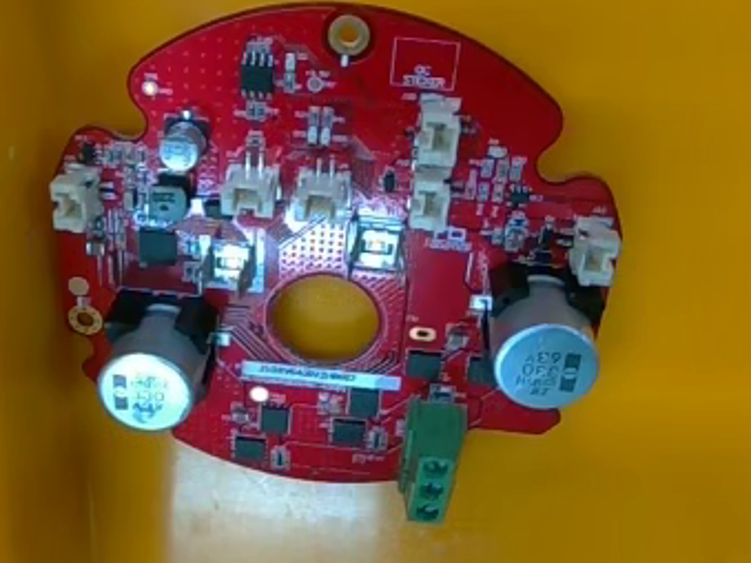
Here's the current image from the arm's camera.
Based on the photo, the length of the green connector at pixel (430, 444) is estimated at 2 centimeters.
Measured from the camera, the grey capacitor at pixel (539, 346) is 13 centimeters away.
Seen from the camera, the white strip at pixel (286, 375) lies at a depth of 16 centimeters.
